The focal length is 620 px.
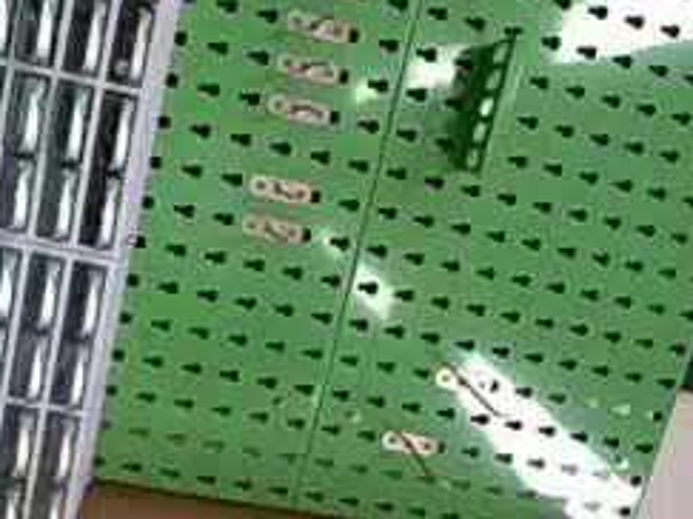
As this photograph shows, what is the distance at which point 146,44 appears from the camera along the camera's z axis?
1.683 feet

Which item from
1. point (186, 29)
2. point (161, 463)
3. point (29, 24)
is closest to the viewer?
point (29, 24)

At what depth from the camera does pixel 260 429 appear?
797 mm

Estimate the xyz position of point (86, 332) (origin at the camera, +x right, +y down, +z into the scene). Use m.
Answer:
(-0.244, 0.069, 0.555)

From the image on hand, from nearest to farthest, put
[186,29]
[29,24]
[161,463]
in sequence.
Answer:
[29,24]
[186,29]
[161,463]

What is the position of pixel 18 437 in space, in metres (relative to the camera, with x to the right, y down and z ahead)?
(-0.315, 0.173, 0.559)

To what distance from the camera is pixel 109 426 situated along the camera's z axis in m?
0.753

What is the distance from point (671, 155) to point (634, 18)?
0.181m

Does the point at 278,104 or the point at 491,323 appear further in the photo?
the point at 491,323

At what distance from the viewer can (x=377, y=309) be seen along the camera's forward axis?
2.622 ft

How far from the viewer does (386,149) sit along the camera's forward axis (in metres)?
0.756

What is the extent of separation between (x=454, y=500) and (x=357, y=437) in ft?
0.547

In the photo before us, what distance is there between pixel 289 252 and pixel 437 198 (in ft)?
0.642

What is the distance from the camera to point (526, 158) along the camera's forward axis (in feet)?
2.636

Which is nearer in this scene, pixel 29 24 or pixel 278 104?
pixel 29 24

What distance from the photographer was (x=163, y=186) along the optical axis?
0.707 meters

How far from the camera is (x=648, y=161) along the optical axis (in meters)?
0.833

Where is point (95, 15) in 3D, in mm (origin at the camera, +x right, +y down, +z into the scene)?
(-215, -210, 494)

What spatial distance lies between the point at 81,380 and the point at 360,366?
14.40 inches

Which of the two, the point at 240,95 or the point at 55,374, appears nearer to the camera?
the point at 55,374

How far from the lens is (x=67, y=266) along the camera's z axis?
0.531 m

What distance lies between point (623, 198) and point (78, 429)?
70.4cm

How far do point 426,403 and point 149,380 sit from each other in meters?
0.360
